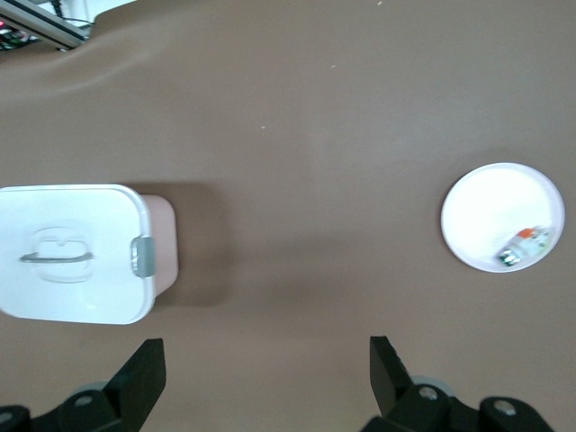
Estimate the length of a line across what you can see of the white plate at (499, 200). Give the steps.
Actual size ≈ 18.4 cm
Edge pixels: (502, 163), (502, 272)
Size in pixels = 272 - 163 = 109 px
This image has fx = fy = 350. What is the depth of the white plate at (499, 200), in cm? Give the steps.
Depth = focal length × actual size / size in pixels = 350 × 18.4 / 109 = 59.1 cm
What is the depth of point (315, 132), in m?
0.644
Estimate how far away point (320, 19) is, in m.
0.622
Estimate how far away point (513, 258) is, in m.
0.570
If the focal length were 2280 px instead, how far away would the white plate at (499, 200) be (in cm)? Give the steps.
Depth = focal length × actual size / size in pixels = 2280 × 18.4 / 109 = 384.9 cm
